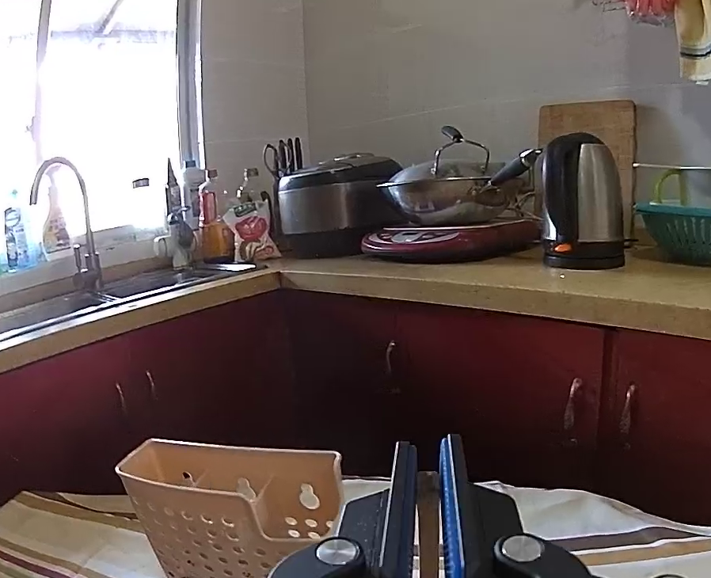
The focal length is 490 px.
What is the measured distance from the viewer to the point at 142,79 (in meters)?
1.49

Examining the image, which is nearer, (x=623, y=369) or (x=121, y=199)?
(x=623, y=369)

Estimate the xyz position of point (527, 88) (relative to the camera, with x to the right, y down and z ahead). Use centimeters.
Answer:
(44.2, -55.1, 116.8)

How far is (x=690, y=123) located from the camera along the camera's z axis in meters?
0.87

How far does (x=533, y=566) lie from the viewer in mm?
67

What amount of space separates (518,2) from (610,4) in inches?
10.69

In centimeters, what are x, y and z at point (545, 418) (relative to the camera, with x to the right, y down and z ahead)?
(28.2, 19.2, 66.4)

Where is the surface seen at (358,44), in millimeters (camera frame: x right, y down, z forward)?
(-15, -878, 1588)

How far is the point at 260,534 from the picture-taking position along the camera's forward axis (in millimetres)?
316

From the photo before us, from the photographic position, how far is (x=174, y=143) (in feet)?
5.23

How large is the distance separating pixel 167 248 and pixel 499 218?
955 millimetres

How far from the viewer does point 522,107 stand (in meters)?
1.19

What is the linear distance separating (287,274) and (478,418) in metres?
0.53

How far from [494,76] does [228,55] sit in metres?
0.95

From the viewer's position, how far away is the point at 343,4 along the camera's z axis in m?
1.60

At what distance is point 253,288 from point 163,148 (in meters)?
0.85

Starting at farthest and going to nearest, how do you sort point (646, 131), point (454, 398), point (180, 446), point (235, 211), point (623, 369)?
point (235, 211) → point (646, 131) → point (454, 398) → point (623, 369) → point (180, 446)

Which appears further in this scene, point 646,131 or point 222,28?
point 222,28

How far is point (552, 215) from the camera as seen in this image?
767 mm

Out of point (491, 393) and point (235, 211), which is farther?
point (235, 211)

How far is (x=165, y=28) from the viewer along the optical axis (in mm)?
1517

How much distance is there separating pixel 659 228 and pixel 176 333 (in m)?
0.95

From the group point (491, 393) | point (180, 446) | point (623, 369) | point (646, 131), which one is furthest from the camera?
point (646, 131)
